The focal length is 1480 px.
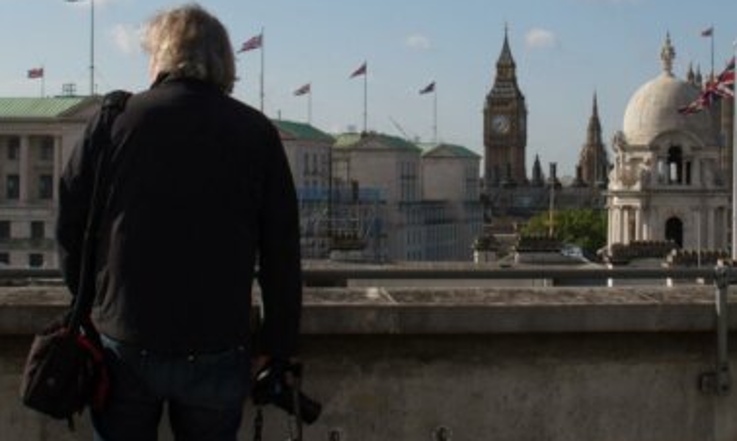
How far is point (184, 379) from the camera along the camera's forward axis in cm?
566

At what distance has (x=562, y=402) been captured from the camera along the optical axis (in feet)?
21.7

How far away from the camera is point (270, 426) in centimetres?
650

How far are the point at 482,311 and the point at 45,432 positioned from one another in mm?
1924

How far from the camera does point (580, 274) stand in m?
6.13

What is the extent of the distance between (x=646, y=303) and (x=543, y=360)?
54 centimetres

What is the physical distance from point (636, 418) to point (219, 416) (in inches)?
80.2

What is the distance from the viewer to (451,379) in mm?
6552

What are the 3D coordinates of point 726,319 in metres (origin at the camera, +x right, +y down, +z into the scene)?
(1.62, 0.45, 6.61)

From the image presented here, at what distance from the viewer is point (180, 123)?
561 centimetres

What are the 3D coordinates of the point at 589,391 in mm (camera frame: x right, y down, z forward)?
(999, 771, 6643)

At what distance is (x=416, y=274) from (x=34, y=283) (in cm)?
187

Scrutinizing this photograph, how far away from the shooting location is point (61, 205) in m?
5.75

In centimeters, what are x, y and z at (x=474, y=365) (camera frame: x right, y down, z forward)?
(47, 64, 657)

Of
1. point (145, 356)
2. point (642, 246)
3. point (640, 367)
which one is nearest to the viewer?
point (145, 356)

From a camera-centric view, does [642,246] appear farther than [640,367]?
Yes

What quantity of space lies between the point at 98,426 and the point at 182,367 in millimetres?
421

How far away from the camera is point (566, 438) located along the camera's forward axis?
21.7 feet

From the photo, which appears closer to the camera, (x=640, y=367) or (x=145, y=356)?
(x=145, y=356)

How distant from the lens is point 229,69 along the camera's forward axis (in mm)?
5932

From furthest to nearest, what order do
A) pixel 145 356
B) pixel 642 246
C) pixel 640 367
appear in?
pixel 642 246, pixel 640 367, pixel 145 356

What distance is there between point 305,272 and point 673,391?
176 cm
